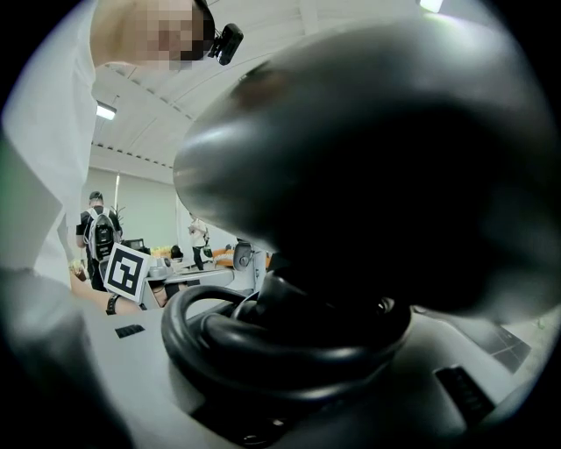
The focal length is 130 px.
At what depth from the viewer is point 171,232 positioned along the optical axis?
3241mm

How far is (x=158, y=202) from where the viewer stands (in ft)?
9.510

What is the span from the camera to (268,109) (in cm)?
10.2

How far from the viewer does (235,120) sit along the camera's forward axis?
0.106 m

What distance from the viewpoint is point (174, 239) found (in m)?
3.313

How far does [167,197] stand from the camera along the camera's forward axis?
10.323ft

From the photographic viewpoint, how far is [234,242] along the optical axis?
4141 millimetres

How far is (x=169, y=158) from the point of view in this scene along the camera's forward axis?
240.8 centimetres
